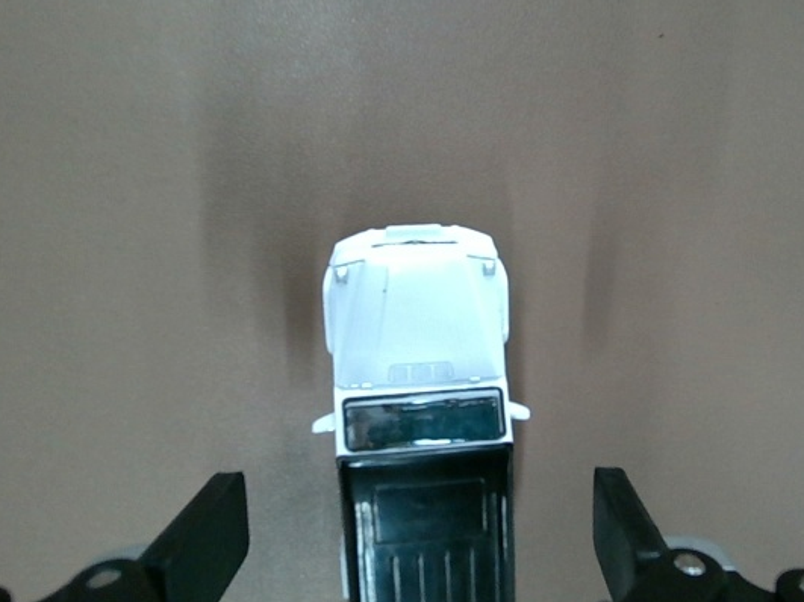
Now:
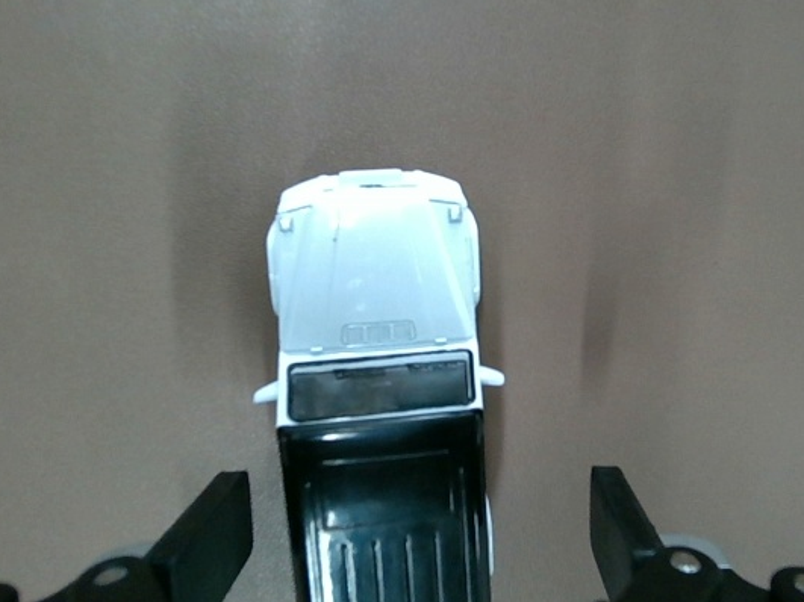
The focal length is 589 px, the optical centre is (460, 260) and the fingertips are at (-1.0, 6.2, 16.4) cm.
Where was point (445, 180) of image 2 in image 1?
[480, 235]
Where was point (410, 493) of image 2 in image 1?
[449, 515]
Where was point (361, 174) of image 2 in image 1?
[404, 229]
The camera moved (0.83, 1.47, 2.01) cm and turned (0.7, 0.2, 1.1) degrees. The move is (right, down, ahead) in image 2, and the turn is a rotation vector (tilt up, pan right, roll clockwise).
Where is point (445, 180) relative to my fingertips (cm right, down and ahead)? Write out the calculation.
Match in image 1: (480, 235)
Lens distortion: small
Corrected for the turn = (480, 235) rotated by (-0.7, -0.2, -1.1) degrees = (478, 242)
Shift in y = 242 − 180 = 62 px
Pixels from centre = 242 − 260 = -18 px
Depth = (focal length × move down − pixels from centre × move ahead) ÷ shift = (589 × 1.47 − (-18) × 2.01) ÷ 62 = (865.83 − (-36.18)) ÷ 62 = 902.01 ÷ 62 = 14.5 cm
Right of the camera = (x − centre x) × depth ÷ focal length = (445 − 460) × 14.5 ÷ 589 = -0.4 cm
Down from the camera = (y − centre y) × depth ÷ focal length = (180 − 260) × 14.5 ÷ 589 = -2.0 cm
From the fingertips = (right, down, depth) − fingertips = (-0.4, -2.0, 14.5) − (-1.0, 6.2, 16.4) = (0.6, -8.2, -1.9) cm
Between the fingers? no
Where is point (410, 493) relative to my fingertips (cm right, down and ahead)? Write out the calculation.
Match in image 1: (449, 515)
Lens distortion: small
Corrected for the turn = (449, 515) rotated by (-0.7, -0.2, -1.1) degrees = (452, 524)
Shift in x = 452 − 410 = 42 px
Pixels from centre = 452 − 460 = -8 px
Depth = (focal length × move right − pixels from centre × move ahead) ÷ shift = (589 × 0.83 − (-8) × 2.01) ÷ 42 = (488.87 − (-16.08)) ÷ 42 = 504.95 ÷ 42 = 12.0 cm
Right of the camera = (x − centre x) × depth ÷ focal length = (410 − 460) × 12.0 ÷ 589 = -1.0 cm
Down from the camera = (y − centre y) × depth ÷ focal length = (493 − 260) × 12.0 ÷ 589 = 4.7 cm
From the fingertips = (right, down, depth) − fingertips = (-1.0, 4.7, 12.0) − (-1.0, 6.2, 16.4) = (0.0, -1.5, -4.4) cm
Between the fingers? no
